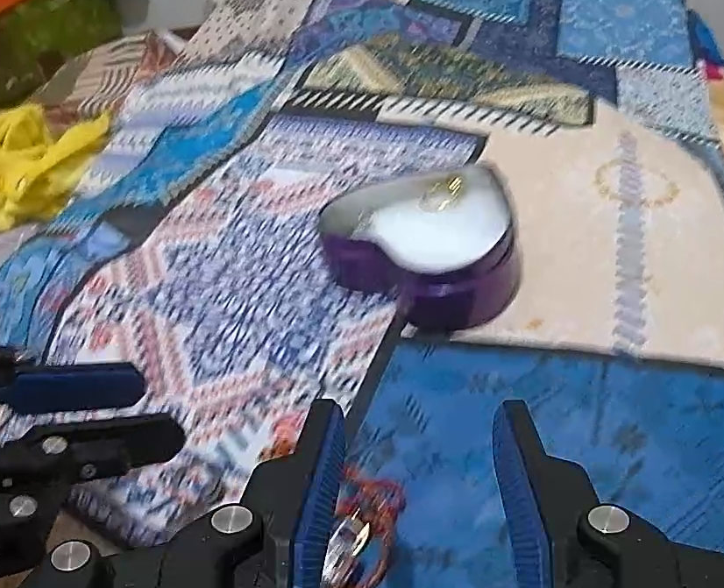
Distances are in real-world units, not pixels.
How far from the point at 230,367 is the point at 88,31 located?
1.780m

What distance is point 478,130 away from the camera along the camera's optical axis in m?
0.375

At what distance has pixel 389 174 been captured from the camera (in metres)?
0.358

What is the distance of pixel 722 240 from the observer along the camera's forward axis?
0.819 feet

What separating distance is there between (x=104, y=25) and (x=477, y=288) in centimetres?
189.7

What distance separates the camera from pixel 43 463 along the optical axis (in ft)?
0.410

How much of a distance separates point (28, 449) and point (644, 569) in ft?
0.489

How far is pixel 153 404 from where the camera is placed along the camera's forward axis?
23.0 centimetres

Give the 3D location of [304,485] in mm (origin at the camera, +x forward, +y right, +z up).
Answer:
(90, -10, -33)

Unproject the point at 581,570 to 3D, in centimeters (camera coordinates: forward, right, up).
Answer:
(6.8, 3.1, -4.1)

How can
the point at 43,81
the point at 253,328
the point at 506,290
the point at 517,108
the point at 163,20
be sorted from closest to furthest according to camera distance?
1. the point at 506,290
2. the point at 253,328
3. the point at 517,108
4. the point at 43,81
5. the point at 163,20

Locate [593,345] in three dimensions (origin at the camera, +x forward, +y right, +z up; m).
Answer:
(0.213, 0.097, -0.022)

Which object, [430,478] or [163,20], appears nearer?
[430,478]

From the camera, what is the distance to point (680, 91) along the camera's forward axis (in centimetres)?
56.4

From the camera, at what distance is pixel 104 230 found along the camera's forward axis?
0.312 m

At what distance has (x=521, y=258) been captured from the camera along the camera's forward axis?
0.268 m

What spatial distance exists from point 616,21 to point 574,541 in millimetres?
780

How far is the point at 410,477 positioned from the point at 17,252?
0.296 meters

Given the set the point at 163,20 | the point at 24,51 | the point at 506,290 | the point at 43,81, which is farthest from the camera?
the point at 163,20

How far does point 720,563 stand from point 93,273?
0.304 m

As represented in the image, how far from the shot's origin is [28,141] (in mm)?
681

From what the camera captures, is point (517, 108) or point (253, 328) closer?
point (253, 328)

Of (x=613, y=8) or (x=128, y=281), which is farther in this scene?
(x=613, y=8)
